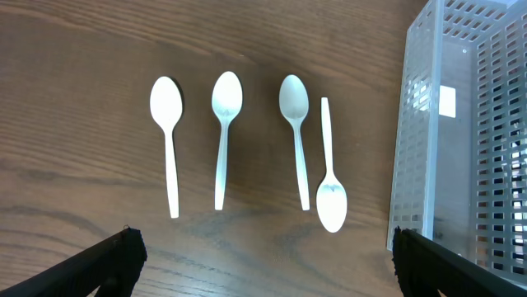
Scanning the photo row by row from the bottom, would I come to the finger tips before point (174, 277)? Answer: no
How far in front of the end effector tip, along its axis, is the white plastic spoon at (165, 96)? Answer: 249 mm
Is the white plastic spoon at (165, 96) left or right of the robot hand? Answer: left
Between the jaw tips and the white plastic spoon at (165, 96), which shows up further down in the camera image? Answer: the jaw tips
